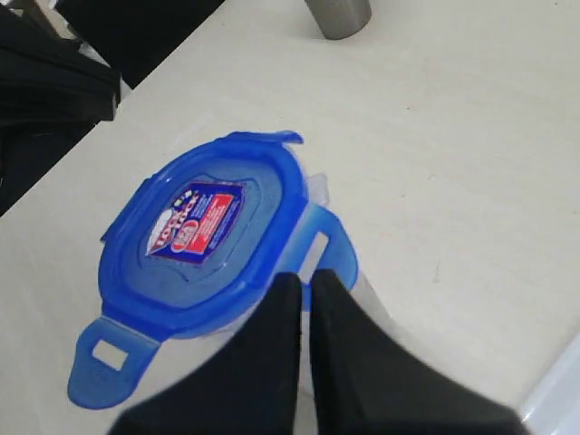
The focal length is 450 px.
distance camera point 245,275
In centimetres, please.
15.2 centimetres.

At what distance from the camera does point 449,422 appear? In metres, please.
0.051 metres.

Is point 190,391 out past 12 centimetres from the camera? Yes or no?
No.

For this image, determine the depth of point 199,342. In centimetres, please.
36.9 centimetres.

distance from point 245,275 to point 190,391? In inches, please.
3.5 inches.

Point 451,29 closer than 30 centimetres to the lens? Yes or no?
No.

